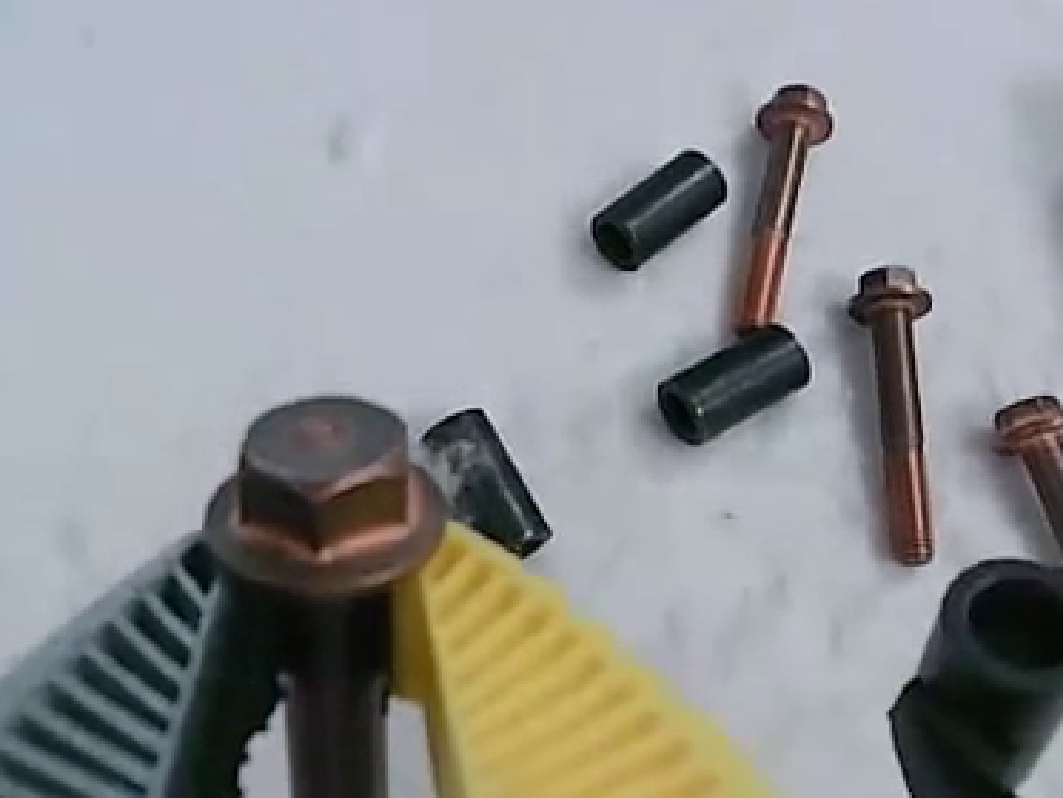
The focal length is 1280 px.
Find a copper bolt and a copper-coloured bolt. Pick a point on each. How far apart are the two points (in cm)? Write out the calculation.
Copper bolt: pixel (887, 303), depth ≈ 32.4 cm
Copper-coloured bolt: pixel (1033, 428), depth ≈ 30.7 cm
Difference across the image ≈ 4.1 cm
Depth difference = 32.4 - 30.7 = 1.7 cm
Total distance = sqrt(difference across the image^2 + depth difference^2) = sqrt(4.1^2 + 1.7^2) = 4.4 cm
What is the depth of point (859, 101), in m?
0.374
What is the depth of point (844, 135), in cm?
36.7
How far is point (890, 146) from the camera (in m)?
0.366
